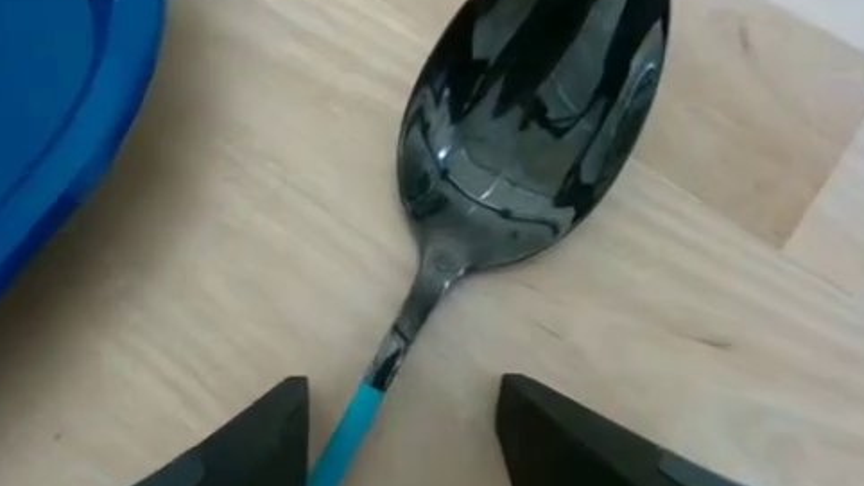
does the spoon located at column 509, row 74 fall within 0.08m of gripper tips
yes

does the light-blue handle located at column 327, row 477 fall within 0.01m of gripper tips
no

